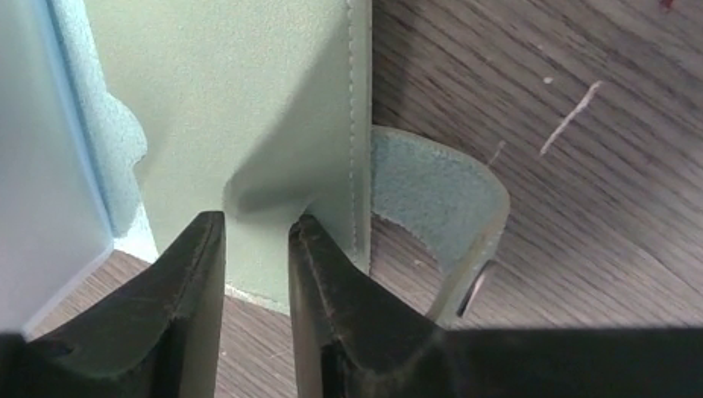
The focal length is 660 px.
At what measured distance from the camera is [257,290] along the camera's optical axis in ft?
0.56

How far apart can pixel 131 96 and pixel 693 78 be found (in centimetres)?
10.6

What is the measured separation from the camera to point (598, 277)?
13.2cm

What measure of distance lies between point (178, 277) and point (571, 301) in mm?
79

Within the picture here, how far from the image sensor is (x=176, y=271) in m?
0.10

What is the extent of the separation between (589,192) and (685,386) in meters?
0.09

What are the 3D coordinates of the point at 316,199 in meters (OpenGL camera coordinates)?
(-0.008, 0.000, -0.142)

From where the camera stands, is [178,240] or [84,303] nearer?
[178,240]

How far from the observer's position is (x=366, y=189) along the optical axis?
0.446 ft

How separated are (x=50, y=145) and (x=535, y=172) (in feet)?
0.34

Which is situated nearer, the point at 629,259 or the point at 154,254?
the point at 629,259

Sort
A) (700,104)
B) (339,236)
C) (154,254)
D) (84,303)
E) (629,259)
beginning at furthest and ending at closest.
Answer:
(84,303) > (154,254) > (339,236) > (629,259) > (700,104)

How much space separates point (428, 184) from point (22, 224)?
9.1 centimetres

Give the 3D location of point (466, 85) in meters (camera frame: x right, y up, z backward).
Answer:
(0.019, 0.020, -0.115)

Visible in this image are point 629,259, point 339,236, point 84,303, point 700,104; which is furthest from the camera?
point 84,303

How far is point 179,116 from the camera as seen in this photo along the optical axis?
0.459 ft

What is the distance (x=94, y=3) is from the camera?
0.13 m

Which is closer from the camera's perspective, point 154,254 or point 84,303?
point 154,254

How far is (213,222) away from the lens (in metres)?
0.14

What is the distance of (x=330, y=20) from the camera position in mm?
113

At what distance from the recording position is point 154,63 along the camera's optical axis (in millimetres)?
132

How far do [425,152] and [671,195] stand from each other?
0.04 metres

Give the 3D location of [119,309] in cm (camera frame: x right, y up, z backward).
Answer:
(-3.2, -1.5, -8.8)
